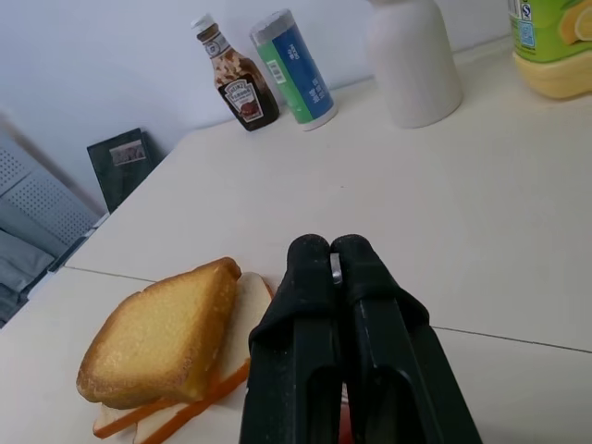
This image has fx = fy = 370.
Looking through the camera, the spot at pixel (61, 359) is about 41.3 cm away.
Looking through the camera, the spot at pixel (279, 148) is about 52.1 cm away.
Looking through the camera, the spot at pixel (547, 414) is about 16.8 cm away.
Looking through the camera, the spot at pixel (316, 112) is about 49.4 cm away.
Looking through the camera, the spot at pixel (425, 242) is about 27.5 cm away.
